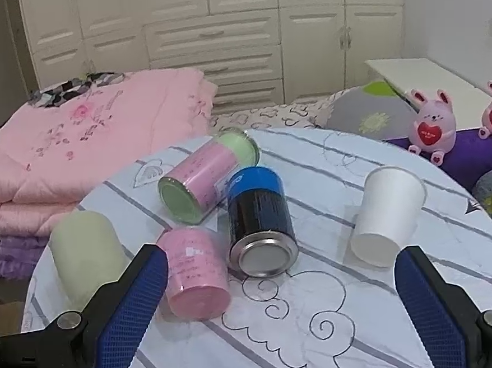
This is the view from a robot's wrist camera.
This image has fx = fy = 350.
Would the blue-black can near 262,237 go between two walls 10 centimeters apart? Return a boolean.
true

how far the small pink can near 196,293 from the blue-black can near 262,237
7.7 centimeters

